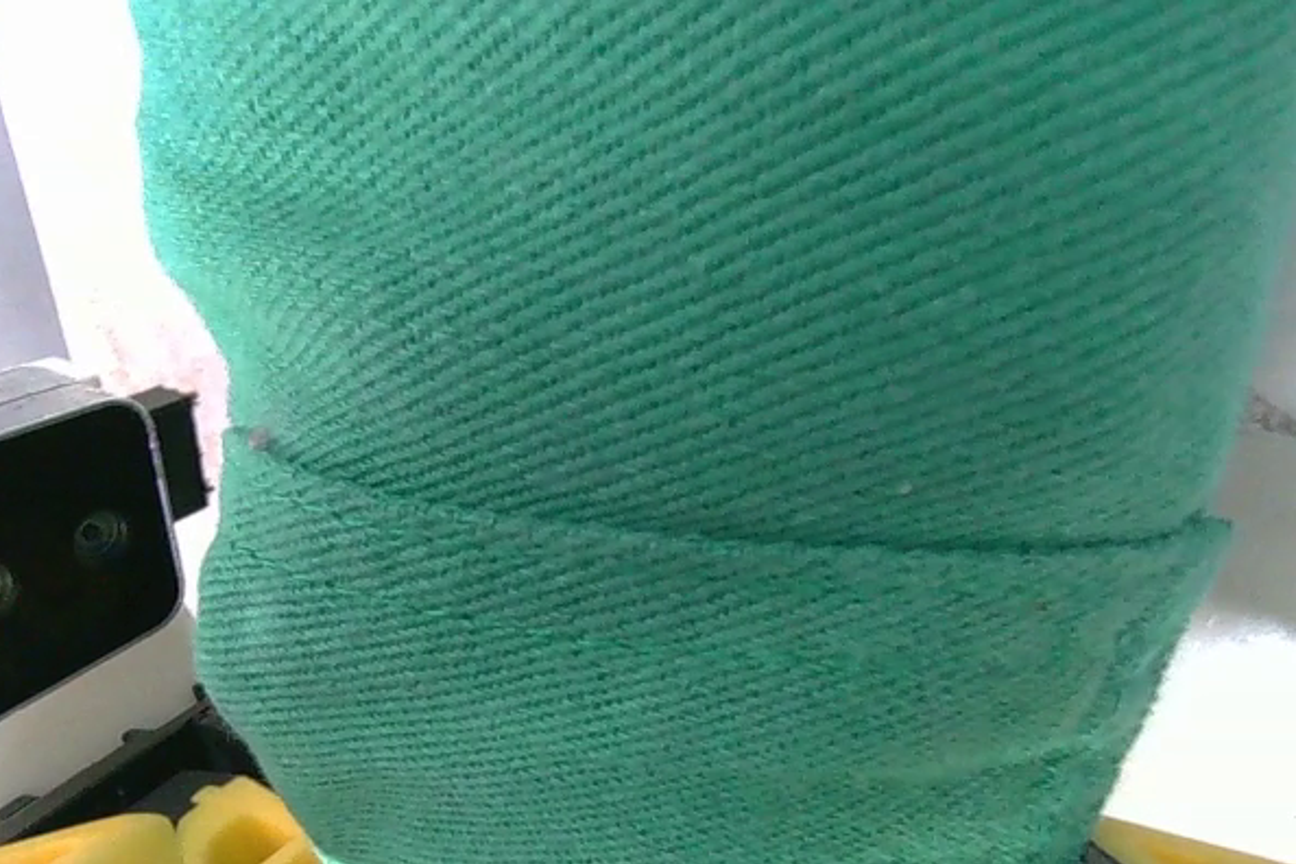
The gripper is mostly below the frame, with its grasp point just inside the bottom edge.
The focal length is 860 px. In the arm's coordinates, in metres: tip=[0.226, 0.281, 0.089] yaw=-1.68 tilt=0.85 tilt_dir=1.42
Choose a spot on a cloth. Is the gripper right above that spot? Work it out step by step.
Cloth: at (736, 380)
Going straight down, the gripper lands at: (603, 857)
Gap right in the image ≈ 0.017 m
Gap up in the image ≈ 0.057 m
Image right, in the arm's axes = (cos(yaw), sin(yaw)) = (cos(-1.68), sin(-1.68)) = (-0.109, -0.994)
Image up, in the arm's axes = (-sin(yaw), cos(yaw)) = (0.994, -0.109)
Move = gap right × image right + gap up × image up = 0.017 × (-0.109, -0.994) + 0.057 × (0.994, -0.109) = (0.055, -0.023) m
Target = tip + move = (0.226, 0.281) + (0.055, -0.023) = (0.281, 0.258) m
Length of the move = √(0.055² + (-0.023)²) = 0.060 m
Lined up (within 0.02 m)? 0.060 ≥ 0.02, so no
